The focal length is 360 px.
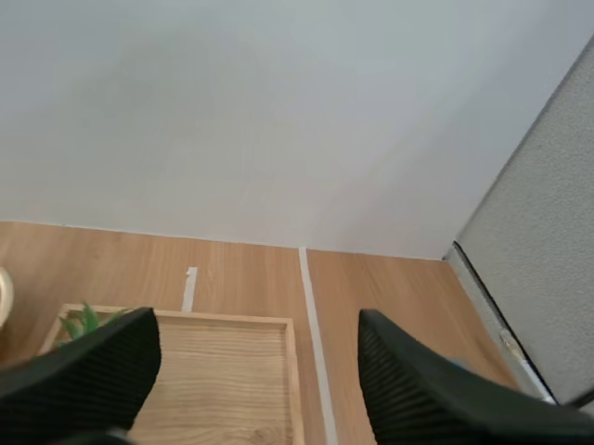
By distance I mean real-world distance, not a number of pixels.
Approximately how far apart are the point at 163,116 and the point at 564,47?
47.5 cm

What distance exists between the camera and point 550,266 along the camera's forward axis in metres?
0.452

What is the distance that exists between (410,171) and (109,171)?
15.92 inches

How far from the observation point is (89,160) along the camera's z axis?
444 mm

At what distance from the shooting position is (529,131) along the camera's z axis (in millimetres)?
486

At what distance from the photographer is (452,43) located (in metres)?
0.398

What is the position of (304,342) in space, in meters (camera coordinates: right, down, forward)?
(0.007, 0.147, 0.452)

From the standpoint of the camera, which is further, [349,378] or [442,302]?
[442,302]

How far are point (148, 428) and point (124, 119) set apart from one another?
0.330 metres

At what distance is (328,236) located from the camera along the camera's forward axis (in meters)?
0.574

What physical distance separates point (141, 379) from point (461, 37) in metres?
0.448

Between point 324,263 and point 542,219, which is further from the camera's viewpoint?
point 324,263

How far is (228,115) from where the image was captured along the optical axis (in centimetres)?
42.4

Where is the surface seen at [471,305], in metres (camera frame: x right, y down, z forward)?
(0.274, 0.126, 0.567)

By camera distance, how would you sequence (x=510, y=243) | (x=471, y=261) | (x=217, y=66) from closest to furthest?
(x=217, y=66) < (x=510, y=243) < (x=471, y=261)

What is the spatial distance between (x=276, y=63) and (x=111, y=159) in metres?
0.236

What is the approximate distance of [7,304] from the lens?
0.332 metres

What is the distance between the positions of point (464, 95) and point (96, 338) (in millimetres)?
476

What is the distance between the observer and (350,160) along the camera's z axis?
19.12 inches

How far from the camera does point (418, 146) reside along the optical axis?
48.3 cm

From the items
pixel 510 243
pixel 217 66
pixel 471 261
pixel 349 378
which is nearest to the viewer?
pixel 217 66

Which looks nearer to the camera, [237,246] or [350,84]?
[350,84]

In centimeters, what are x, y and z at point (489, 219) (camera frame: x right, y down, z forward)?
(29.3, -1.1, 55.1)
